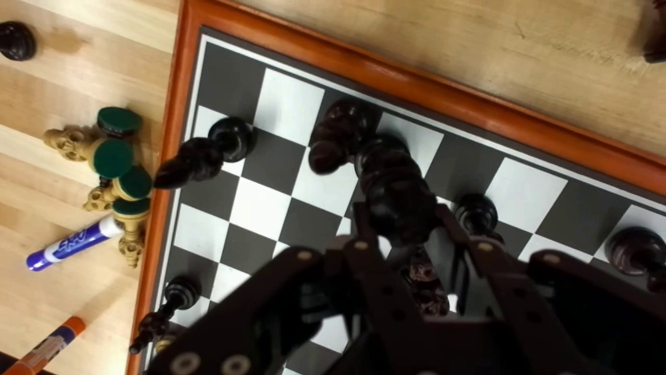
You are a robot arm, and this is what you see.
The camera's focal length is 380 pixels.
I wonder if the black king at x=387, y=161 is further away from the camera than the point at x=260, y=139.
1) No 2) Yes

1

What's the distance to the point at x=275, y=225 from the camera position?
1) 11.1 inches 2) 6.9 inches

1

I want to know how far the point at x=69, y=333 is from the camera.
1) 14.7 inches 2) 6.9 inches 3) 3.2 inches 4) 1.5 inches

1

